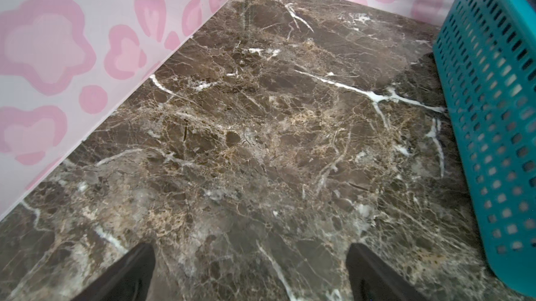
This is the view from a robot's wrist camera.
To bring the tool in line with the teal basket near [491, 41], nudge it right.
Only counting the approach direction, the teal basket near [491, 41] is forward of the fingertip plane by 0.13 m.
